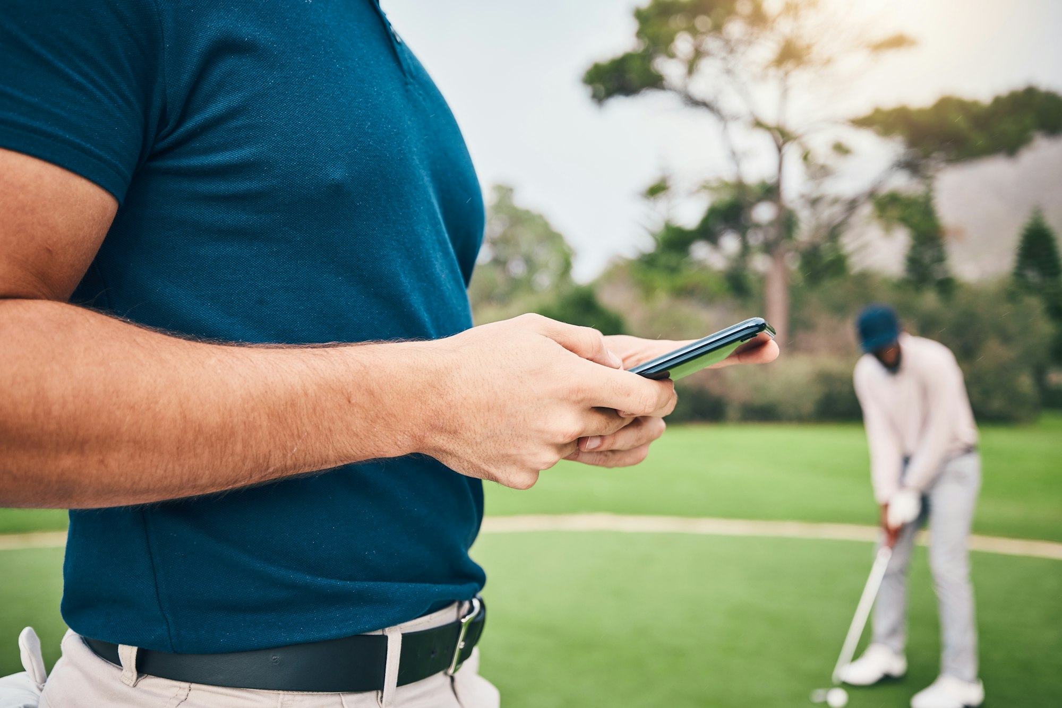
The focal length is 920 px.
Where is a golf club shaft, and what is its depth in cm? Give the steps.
Position in the image: (862, 609)
Opposite edges: (833, 682), (887, 545)
Span in pixels = sqrt((887 - 833)^2 + (682 - 545)^2) = 147 px
Real span: about 58.7 cm
Distance = focal length * real span / span in pixels = 920 * 58.7 / 147 = 367.4 cm
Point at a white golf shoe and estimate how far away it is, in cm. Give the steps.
Position in the image: (874, 666)
Opposite edges: (839, 676), (906, 659)
Span in pixels = sqrt((906 - 839)^2 + (676 - 659)^2) = 69 px
Real span: about 26.2 cm
Distance = focal length * real span / span in pixels = 920 * 26.2 / 69 = 349.3 cm
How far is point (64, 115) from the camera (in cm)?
123.0
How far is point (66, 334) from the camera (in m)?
1.232
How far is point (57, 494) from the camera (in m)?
1.232
